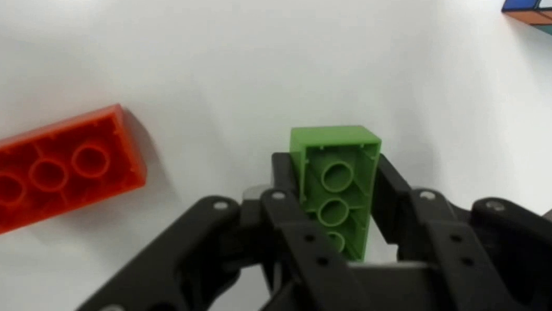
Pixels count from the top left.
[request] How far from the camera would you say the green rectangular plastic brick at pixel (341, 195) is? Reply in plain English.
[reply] Seen from the camera, the green rectangular plastic brick at pixel (341, 195) lies at a depth of 16.0 cm.
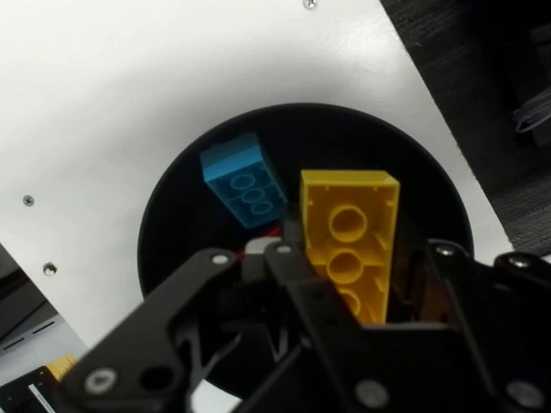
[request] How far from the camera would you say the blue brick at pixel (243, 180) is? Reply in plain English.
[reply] Seen from the camera, the blue brick at pixel (243, 180) lies at a depth of 22.4 cm.
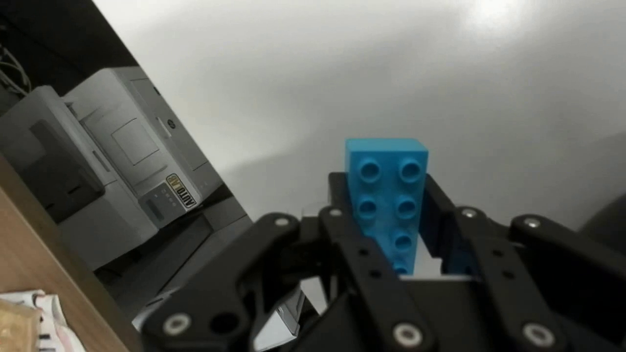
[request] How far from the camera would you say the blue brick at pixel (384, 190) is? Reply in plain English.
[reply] Seen from the camera, the blue brick at pixel (384, 190) lies at a depth of 14.9 cm.
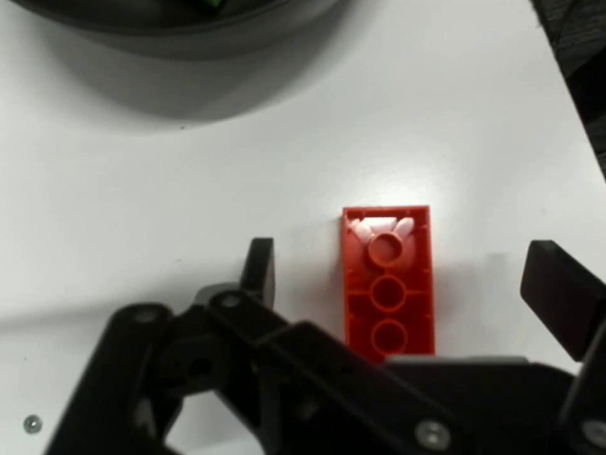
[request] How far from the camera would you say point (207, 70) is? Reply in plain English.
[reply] Seen from the camera, point (207, 70) lies at a depth of 20.9 cm.
